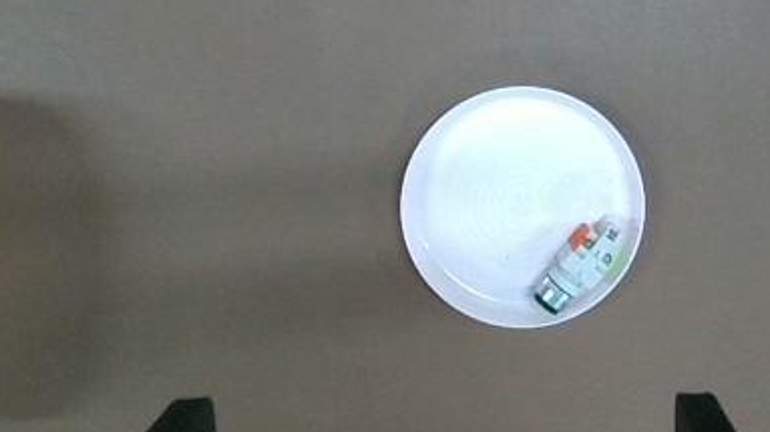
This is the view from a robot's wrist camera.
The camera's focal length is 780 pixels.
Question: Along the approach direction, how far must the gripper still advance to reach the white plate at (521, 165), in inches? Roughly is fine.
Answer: Close to 17 inches.

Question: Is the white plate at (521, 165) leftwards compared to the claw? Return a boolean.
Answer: False

